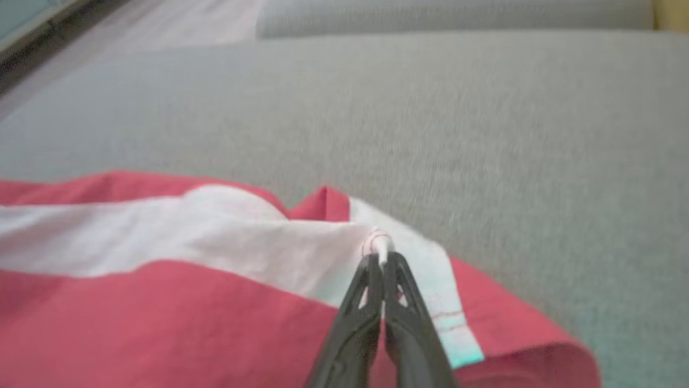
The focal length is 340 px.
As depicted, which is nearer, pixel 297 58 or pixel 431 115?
pixel 431 115

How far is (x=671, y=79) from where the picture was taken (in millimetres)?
196

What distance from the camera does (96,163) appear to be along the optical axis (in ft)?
0.964

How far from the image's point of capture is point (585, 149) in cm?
17.0

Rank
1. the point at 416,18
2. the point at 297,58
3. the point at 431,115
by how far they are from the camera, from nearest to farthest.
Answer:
the point at 431,115
the point at 297,58
the point at 416,18

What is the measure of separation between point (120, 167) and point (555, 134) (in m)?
0.301

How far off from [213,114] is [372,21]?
0.285m

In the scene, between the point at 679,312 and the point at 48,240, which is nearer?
the point at 679,312

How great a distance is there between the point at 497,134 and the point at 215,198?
154 millimetres

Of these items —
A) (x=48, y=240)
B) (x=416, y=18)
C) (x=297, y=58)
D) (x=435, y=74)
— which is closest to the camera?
(x=48, y=240)

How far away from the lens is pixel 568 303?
0.398ft

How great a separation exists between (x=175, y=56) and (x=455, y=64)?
0.342 metres

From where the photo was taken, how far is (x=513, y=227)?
15.0cm

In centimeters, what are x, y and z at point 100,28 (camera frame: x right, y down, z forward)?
(-136.0, -91.7, 210.5)

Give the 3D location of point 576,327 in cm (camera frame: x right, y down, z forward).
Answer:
(8.8, 5.0, 11.5)

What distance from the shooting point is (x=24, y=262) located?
156 millimetres

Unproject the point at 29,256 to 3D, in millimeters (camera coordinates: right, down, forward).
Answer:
(-140, 28, 157)

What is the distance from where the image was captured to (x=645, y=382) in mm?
98

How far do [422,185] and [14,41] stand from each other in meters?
2.349

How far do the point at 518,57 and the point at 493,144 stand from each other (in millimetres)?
107

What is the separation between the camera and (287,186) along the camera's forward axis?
0.688 ft

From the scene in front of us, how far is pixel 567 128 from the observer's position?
183mm
